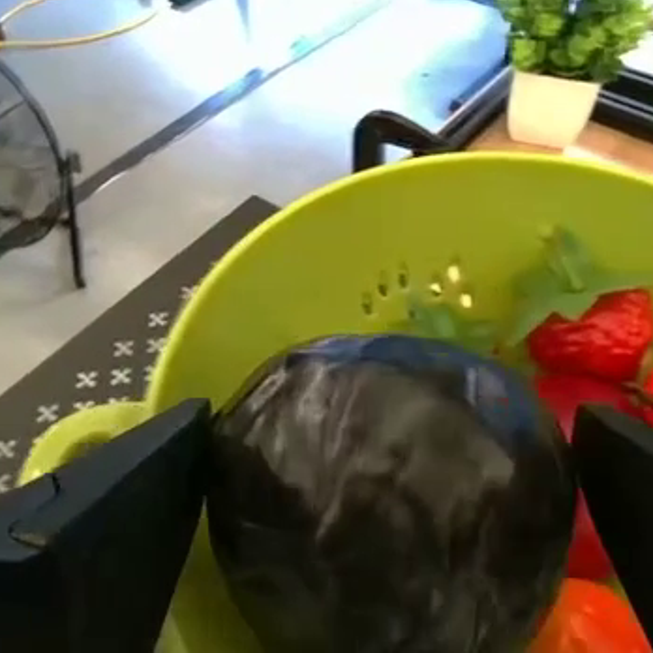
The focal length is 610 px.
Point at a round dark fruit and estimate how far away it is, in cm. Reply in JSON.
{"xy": [381, 455], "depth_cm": 8.5}
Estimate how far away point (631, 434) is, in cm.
9.0
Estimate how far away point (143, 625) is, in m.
0.080
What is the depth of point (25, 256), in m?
1.616
